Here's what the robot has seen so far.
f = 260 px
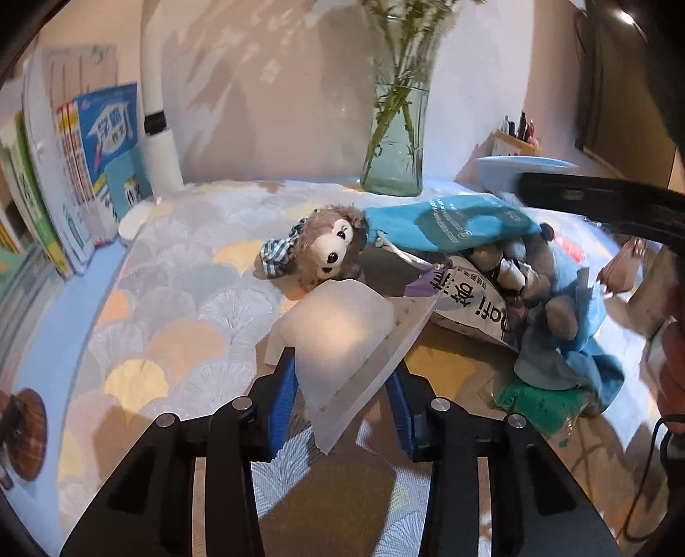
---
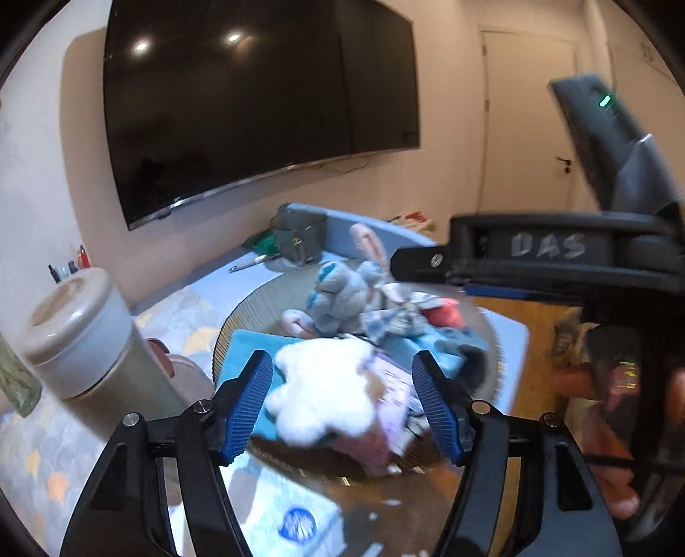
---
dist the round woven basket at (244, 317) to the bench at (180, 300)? 21.5 centimetres.
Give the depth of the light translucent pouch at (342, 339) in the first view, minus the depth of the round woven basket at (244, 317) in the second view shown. -15.2 centimetres.
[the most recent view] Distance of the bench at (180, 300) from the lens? 39.3 centimetres.
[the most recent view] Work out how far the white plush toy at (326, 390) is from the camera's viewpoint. 15.2 centimetres.
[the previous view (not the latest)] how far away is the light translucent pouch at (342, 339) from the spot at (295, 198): 23.9 centimetres.
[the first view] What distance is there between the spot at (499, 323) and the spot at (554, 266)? 7.5 centimetres.
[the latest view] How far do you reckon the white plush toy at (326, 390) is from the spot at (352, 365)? 2.9 centimetres.
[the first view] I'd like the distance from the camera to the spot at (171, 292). 18.3 centimetres.
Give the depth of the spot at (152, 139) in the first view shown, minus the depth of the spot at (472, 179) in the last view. -156.2 centimetres.
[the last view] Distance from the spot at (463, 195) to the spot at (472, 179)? 20.0 centimetres.
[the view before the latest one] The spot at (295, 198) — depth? 30.6 centimetres.
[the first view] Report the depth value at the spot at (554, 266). 15.0 centimetres.
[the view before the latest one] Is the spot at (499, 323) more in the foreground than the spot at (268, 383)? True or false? False.
